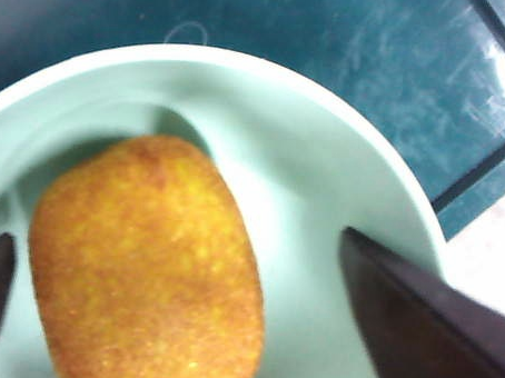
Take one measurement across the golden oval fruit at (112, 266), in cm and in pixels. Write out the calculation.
Real size ≈ 5.3 cm
Opposite edges: (33, 271), (255, 258)
Size in the image = √((255 − 33)² + (271 − 258)²) = 222 px
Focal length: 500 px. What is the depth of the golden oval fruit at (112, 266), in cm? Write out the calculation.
Distance = focal length × real size ÷ size in the image = 500 × 5.3 ÷ 222 = 11.9 cm
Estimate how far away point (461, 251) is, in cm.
17.0
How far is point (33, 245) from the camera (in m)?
0.120
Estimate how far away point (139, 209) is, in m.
0.114
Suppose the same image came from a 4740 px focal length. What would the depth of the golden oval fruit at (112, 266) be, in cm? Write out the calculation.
Distance = focal length × real size ÷ size in the image = 4740 × 5.3 ÷ 222 = 113.2 cm
